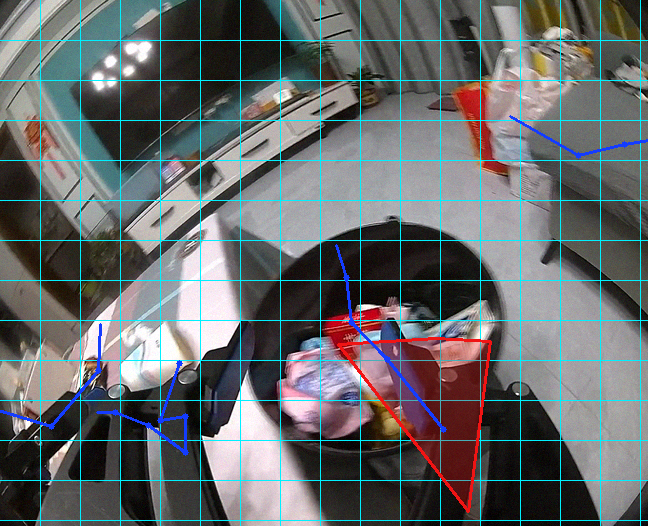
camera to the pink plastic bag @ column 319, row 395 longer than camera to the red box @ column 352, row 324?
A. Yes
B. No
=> B
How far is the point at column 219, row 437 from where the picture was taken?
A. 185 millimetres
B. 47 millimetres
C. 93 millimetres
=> A
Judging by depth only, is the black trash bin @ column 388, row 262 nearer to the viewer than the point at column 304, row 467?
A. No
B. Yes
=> A
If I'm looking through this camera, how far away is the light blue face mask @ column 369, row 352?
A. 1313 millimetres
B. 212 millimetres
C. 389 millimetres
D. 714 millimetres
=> B
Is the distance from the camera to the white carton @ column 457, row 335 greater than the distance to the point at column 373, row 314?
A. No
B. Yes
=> A
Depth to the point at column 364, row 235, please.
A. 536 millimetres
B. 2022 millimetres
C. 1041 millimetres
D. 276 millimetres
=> D
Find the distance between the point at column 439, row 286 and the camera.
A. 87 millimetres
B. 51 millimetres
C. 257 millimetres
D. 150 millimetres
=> C
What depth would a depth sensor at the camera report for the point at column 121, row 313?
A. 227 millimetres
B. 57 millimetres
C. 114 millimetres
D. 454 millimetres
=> D
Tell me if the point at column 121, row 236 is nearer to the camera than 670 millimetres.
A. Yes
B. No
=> B
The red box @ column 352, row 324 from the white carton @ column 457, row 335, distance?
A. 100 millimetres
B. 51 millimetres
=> A
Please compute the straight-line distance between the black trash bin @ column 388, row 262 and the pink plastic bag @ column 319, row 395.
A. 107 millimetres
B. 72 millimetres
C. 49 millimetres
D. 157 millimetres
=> D
